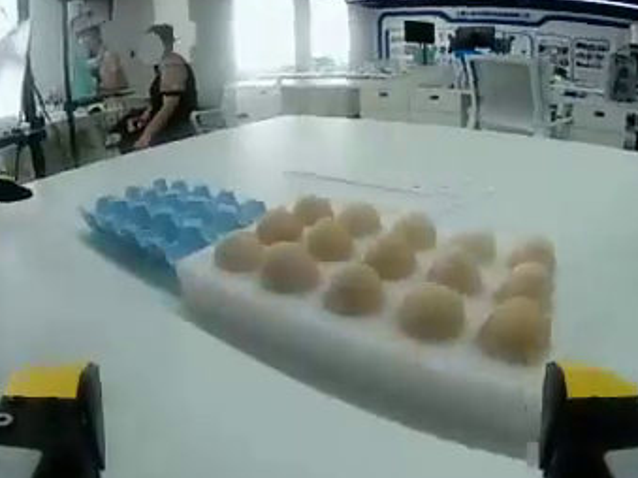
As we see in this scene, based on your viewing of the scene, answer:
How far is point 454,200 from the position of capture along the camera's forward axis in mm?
520

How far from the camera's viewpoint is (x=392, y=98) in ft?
9.122

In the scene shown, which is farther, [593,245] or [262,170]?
[262,170]

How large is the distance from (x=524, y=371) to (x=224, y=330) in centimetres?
20.2

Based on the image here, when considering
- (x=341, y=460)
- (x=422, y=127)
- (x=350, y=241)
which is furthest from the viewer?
(x=422, y=127)

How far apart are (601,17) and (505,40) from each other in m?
1.855

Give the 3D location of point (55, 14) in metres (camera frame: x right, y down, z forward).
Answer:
(-3.209, -2.561, 3.392)

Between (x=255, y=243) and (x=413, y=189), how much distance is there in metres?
0.332

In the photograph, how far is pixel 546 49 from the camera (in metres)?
5.327

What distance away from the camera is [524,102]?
174.4cm

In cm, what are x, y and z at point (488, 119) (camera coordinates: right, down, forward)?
(94.1, -63.8, 197.3)

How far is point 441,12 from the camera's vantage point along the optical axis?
19.749 ft

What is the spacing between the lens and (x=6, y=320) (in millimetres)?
263

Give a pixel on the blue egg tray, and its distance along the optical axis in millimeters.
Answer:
[162,217], 387 millimeters

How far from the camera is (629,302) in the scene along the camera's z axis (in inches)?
10.43

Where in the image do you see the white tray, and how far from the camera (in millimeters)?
[334, 350], 232 millimeters

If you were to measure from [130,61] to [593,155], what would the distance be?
5.239 metres

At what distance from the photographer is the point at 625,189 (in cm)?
52.4

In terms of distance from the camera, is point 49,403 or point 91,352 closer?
point 49,403
